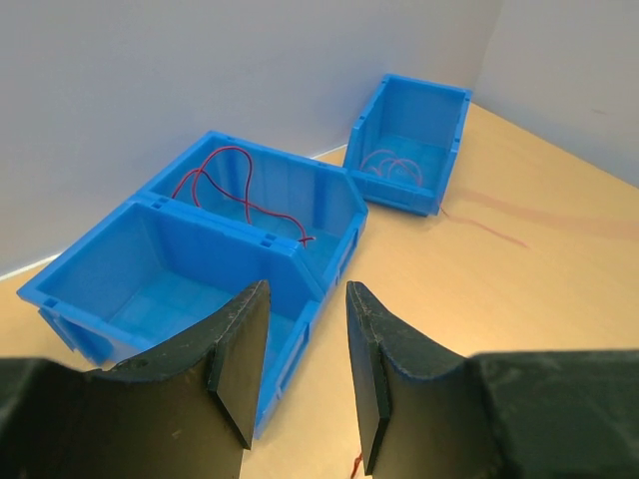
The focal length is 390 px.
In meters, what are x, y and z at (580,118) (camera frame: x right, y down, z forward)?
(0.486, -0.239, 0.728)

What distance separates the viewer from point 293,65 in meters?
0.564

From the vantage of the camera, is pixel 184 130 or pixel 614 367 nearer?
pixel 614 367

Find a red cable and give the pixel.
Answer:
(246,202)

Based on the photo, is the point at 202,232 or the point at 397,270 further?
the point at 397,270

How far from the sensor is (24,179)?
43.8cm

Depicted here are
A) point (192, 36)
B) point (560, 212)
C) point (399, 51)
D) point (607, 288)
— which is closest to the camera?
point (192, 36)

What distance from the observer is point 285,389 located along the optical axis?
0.383 m

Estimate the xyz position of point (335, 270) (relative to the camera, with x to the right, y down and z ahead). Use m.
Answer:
(0.016, 0.030, 0.450)

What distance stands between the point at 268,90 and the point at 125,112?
0.199 meters

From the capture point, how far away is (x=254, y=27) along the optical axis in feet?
1.621

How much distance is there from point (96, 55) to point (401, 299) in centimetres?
44.1

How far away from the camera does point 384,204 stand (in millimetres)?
591

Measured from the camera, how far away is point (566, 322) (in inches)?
18.82

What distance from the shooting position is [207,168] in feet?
1.719

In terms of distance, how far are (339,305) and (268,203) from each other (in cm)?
19.0

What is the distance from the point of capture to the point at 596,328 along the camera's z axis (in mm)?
474

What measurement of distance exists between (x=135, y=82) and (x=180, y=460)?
19.05 inches
